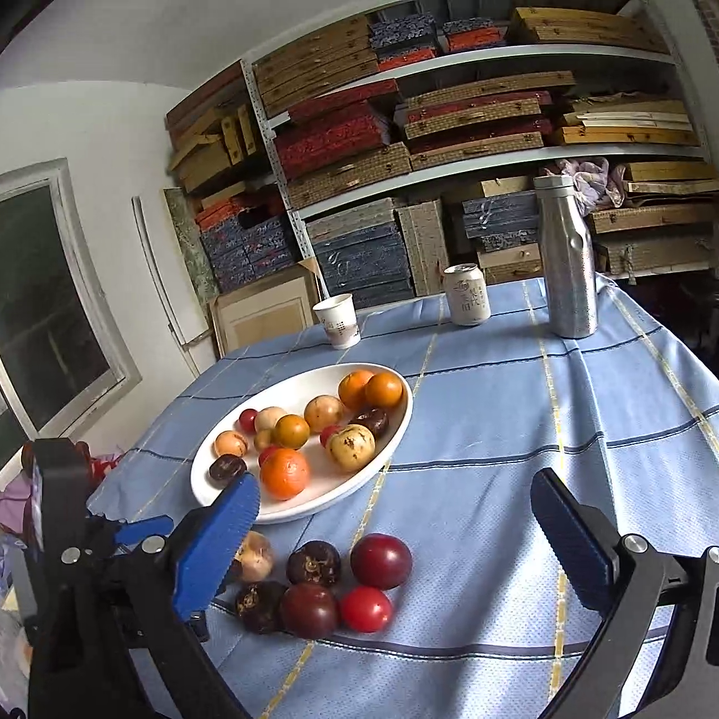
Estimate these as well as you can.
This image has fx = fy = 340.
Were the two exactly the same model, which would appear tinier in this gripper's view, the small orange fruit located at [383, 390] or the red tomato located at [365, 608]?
the small orange fruit
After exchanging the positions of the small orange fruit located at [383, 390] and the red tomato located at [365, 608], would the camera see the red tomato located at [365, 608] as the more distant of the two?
yes
